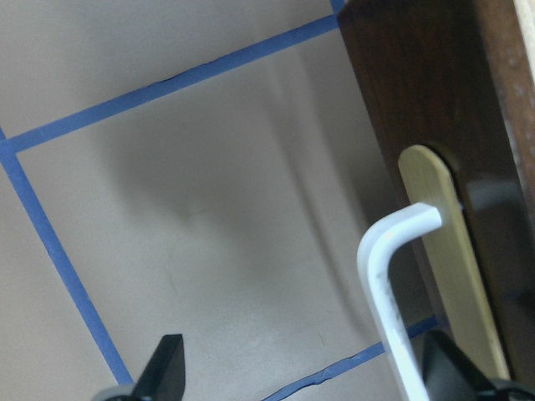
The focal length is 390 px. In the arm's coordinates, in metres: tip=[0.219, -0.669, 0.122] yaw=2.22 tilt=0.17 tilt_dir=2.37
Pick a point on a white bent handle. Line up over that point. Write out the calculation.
White bent handle: pixel (419, 219)
Spot straight below the gripper: (260, 266)
Offset right in the image ≈ 0.053 m
Offset up in the image ≈ 0.047 m
Image right, in the arm's axes = (cos(yaw), sin(yaw)) = (cos(2.22), sin(2.22)) = (-0.605, 0.797)
Image up, in the arm's axes = (-sin(yaw), cos(yaw)) = (-0.797, -0.605)
Move = offset right × image right + offset up × image up = 0.053 × (-0.605, 0.797) + 0.047 × (-0.797, -0.605) = (-0.070, 0.014) m
Target = tip + move = (0.219, -0.669) + (-0.070, 0.014) = (0.149, -0.655) m
Length of the move = √((-0.070)² + 0.014²) = 0.071 m
Lined up already (within 0.02 m)? 0.071 ≥ 0.02, so no
